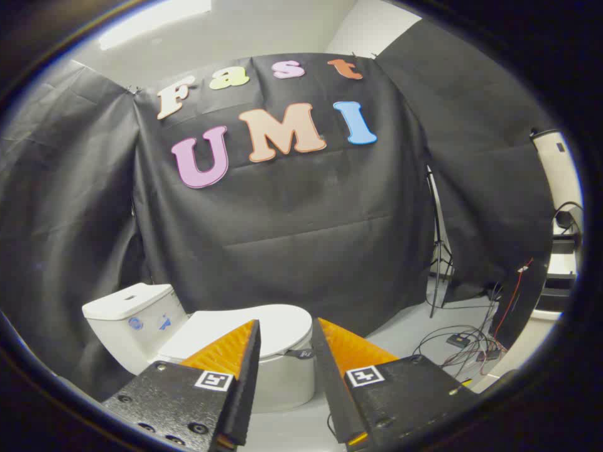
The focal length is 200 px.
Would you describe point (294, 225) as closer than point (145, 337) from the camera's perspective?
No

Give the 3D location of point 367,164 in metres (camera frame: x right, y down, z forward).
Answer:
(0.287, -0.304, 0.799)

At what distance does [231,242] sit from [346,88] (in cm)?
101.5

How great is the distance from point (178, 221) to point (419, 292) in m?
1.391

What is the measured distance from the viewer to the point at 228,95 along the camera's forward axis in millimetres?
721

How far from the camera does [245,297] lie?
792mm

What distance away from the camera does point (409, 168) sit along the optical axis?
0.830m

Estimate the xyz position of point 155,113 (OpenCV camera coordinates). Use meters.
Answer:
(-0.767, -0.712, 0.689)

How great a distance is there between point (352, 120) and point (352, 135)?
0.318 feet

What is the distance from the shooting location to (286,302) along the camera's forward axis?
0.809m

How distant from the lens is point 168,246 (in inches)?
29.76

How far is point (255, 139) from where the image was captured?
75.2 cm

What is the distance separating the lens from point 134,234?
64.9 centimetres

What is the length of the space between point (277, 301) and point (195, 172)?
0.729 meters

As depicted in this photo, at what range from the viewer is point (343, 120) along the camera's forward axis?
0.780 meters

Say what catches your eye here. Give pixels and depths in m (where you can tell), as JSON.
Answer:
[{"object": "white toilet", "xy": [282, 376]}, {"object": "light stand", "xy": [437, 251], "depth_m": 0.972}, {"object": "small box", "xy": [465, 343]}]

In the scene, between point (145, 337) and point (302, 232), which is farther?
point (302, 232)
